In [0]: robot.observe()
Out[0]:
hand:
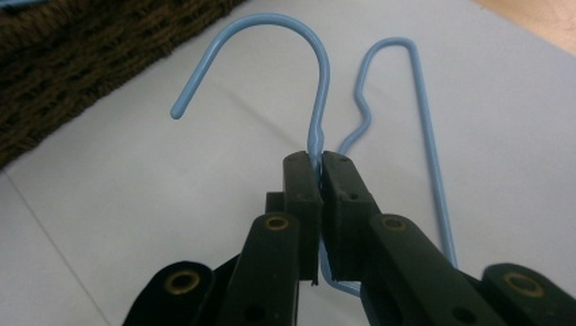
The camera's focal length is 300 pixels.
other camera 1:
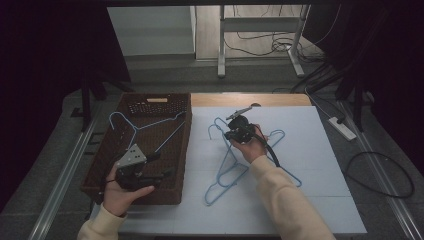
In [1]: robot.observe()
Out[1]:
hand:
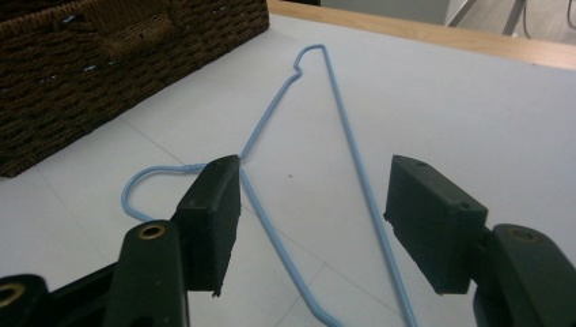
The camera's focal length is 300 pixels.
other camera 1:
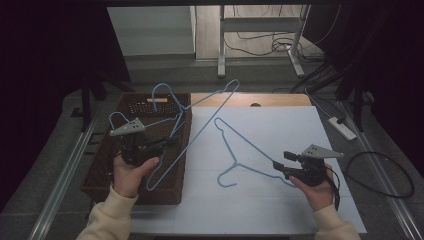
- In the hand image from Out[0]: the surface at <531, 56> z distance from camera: 191 millimetres
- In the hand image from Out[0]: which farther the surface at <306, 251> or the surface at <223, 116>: the surface at <223, 116>
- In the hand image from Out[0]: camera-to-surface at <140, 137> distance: 175 millimetres
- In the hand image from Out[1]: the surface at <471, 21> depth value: 1705 millimetres
